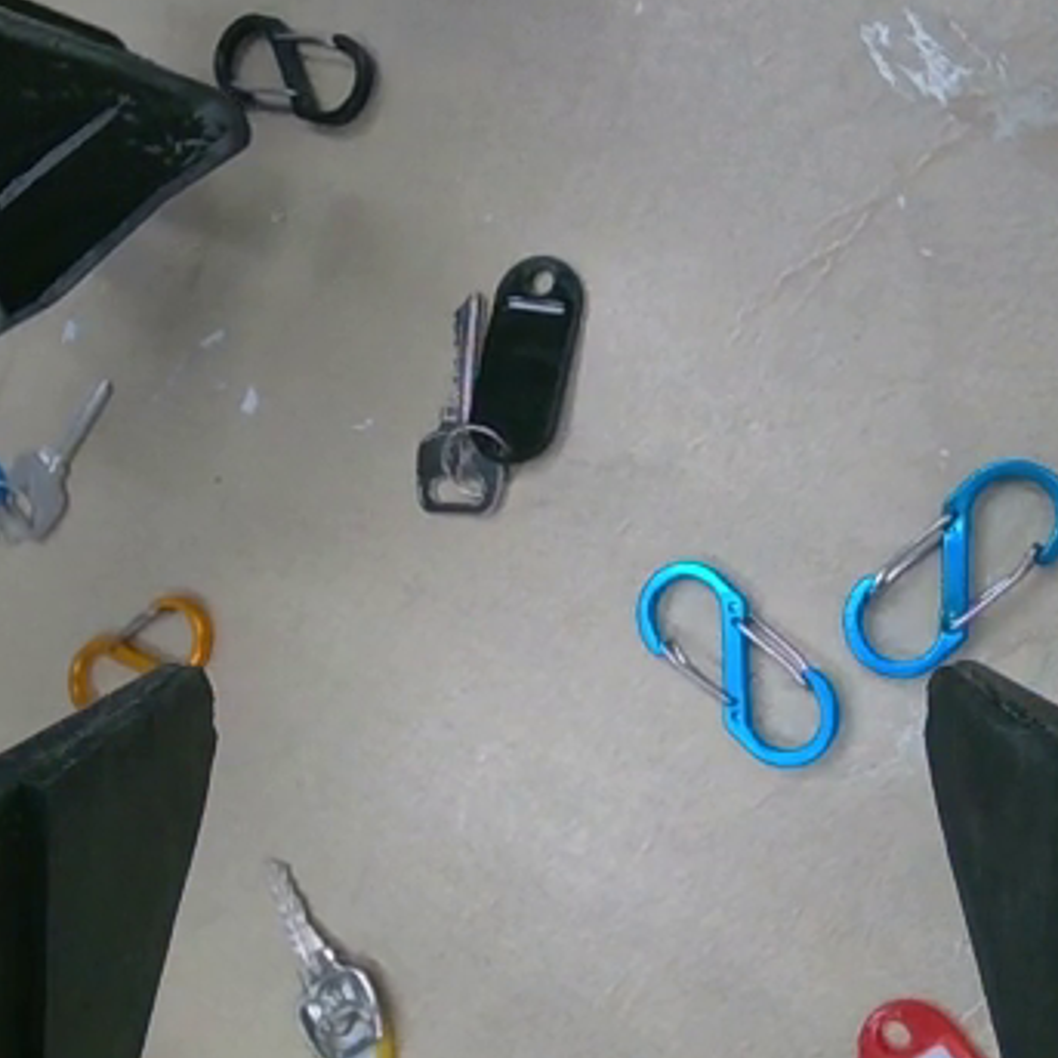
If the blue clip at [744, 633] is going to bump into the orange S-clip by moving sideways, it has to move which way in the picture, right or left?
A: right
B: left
B

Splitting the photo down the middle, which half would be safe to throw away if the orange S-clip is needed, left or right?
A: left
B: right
B

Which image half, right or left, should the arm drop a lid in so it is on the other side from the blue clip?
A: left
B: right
A

